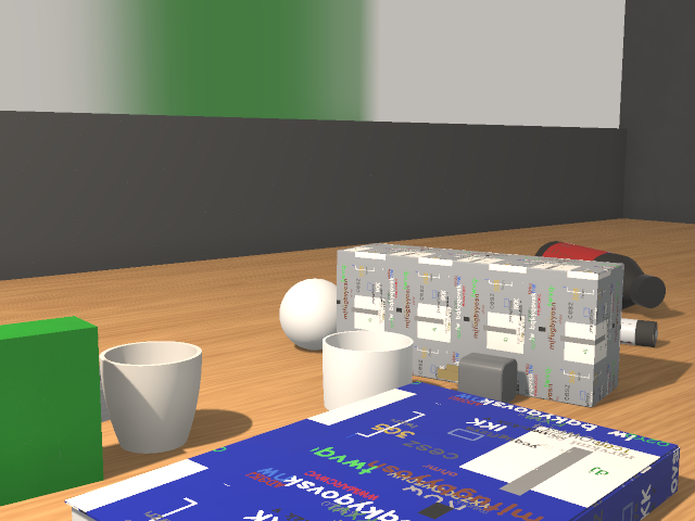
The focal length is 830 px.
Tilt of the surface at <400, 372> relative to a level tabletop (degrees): 89 degrees
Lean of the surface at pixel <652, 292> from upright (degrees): 0 degrees
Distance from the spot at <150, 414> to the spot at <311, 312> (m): 0.22 m
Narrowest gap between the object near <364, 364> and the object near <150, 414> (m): 0.08 m
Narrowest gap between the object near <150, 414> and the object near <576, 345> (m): 0.17 m
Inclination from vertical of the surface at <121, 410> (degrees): 11 degrees
